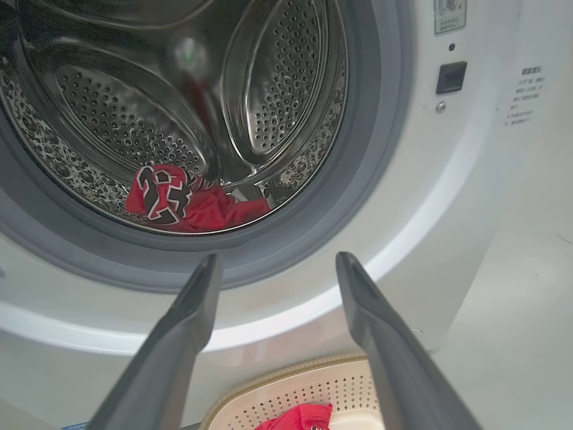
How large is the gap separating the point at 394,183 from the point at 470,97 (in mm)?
85

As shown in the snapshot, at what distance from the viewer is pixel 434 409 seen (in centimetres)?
5.6

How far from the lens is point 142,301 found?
0.909ft

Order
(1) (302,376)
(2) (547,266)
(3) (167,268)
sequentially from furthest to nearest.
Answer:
1. (2) (547,266)
2. (1) (302,376)
3. (3) (167,268)

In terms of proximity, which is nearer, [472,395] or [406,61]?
[406,61]

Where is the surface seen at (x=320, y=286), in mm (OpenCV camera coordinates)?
(37, 77, 321)

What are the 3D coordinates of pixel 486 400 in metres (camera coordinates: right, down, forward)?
(0.291, 0.270, 0.431)

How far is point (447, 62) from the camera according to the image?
8.05 inches

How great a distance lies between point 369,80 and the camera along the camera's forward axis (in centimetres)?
20.9

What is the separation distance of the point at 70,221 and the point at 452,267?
383 millimetres

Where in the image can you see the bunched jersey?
(163, 194)

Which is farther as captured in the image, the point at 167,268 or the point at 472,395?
the point at 472,395

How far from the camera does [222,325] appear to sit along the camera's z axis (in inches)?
12.45

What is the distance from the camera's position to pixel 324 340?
1.190 ft

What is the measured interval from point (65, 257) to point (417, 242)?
31.1cm

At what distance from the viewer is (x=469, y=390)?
17.47 inches

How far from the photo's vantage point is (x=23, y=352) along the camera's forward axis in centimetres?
25.4

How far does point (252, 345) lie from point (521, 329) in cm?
47.8
